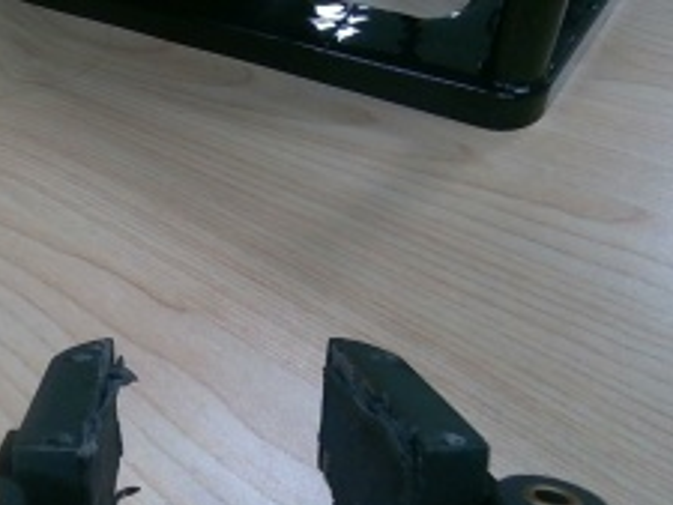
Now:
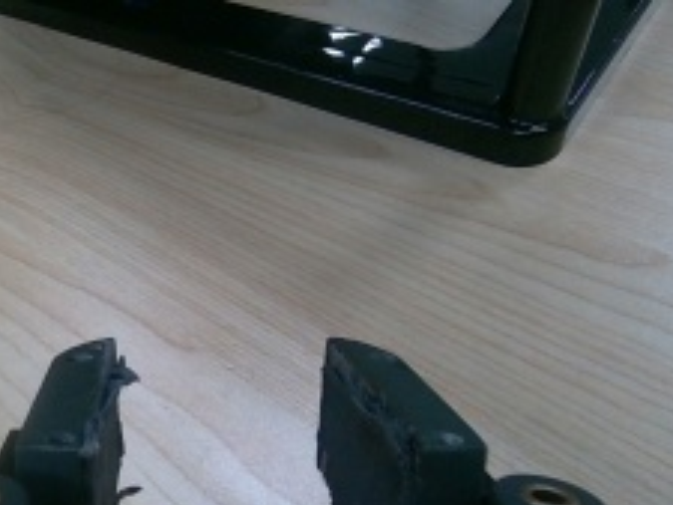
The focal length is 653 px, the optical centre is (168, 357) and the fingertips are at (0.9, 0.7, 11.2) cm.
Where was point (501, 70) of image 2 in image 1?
[484, 37]
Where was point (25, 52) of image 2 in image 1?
[14, 28]
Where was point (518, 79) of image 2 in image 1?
[501, 44]
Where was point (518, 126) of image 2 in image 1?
[503, 90]
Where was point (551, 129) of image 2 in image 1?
[534, 92]
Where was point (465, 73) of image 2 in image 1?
[449, 40]
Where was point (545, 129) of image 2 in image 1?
[528, 91]
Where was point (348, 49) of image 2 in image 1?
[333, 18]
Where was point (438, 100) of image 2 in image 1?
[423, 66]
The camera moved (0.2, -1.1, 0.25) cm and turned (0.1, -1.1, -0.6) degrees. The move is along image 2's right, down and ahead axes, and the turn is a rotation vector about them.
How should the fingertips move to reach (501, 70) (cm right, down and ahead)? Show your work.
Match in image 1: (484, 37)
Lens distortion: small
With the camera's turn undone = (484, 37) rotated by (-0.1, 1.1, 0.6) degrees = (503, 39)
Disparity in y = 39 - 70 = -31 px
Pixels from centre = 39 - 357 = -318 px
Depth = (focal length · move down - pixels from centre · move ahead) / disparity = (653 · (-1.1) - (-318) · 0.25) / (-31) = (-718.3 - (-79.5)) / (-31) = -638.8 / (-31) = 20.6 cm
Right of the camera ≈ 10.6 cm
Down from the camera ≈ -9.2 cm
From the fingertips = (right, down, depth) - fingertips = (10.6, -9.2, 20.6) - (0.9, 0.7, 11.2) = (9.7, -9.9, 9.4) cm
Would closing now pinch that exact spot? no
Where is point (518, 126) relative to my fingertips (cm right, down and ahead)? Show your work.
Match in image 1: (503, 90)
Lens distortion: small
With the camera's turn undone = (503, 90) rotated by (-0.1, 1.1, 0.6) degrees = (522, 92)
Disparity in y = 92 - 126 = -34 px
Pixels from centre = 92 - 357 = -265 px
Depth = (focal length · move down - pixels from centre · move ahead) / disparity = (653 · (-1.1) - (-265) · 0.25) / (-34) = (-718.3 - (-66.25)) / (-34) = -652.05 / (-34) = 19.2 cm
Right of the camera ≈ 10.4 cm
Down from the camera ≈ -6.9 cm
From the fingertips = (right, down, depth) - fingertips = (10.4, -6.9, 19.2) - (0.9, 0.7, 11.2) = (9.5, -7.6, 8.0) cm
Would closing now pinch that exact spot? no
